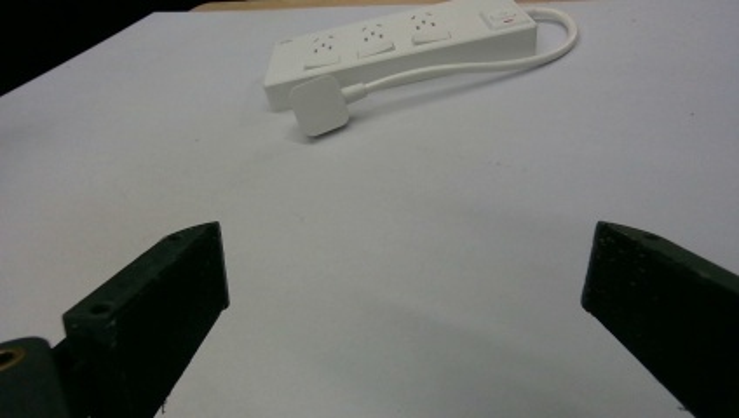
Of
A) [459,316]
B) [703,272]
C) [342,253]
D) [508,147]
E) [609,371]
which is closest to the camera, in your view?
[703,272]

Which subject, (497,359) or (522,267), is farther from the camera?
(522,267)

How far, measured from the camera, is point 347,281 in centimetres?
18.4

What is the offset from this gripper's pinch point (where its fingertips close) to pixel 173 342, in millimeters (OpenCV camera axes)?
(-46, 19, -41)

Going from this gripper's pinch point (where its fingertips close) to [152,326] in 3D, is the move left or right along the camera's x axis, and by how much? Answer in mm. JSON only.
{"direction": "left", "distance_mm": 47}

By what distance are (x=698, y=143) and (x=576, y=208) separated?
8.0 centimetres

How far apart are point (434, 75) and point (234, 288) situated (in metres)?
0.20

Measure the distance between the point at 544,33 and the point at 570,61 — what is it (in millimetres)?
52

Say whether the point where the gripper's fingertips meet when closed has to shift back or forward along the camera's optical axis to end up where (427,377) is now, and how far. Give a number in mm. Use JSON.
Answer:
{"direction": "forward", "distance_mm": 33}

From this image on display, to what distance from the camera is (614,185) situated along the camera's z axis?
0.19m

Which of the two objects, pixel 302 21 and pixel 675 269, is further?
pixel 302 21

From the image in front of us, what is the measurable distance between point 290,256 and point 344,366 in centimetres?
6.9

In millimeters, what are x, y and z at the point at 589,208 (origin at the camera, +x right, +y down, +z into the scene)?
(108, 0, 184)

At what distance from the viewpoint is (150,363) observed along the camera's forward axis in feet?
0.21

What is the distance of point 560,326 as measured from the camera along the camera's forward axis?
0.15m

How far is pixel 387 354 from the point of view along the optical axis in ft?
0.51

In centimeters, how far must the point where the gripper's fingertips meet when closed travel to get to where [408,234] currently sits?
8.5

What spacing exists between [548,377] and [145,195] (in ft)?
0.89

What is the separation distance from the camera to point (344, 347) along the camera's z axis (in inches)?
6.34

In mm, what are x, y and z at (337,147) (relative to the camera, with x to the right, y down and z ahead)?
(-22, -43, 262)

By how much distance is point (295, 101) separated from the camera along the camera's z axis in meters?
0.26

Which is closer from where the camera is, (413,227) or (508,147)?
(413,227)

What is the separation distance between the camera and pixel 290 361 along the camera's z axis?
0.530 ft

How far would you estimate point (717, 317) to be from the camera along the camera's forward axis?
6.4 cm

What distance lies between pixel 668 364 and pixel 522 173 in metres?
0.15

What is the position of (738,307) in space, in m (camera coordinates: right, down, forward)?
(0.060, 0.016, 0.061)

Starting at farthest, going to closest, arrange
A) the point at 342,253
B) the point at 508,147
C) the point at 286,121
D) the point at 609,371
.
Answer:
the point at 286,121, the point at 508,147, the point at 342,253, the point at 609,371
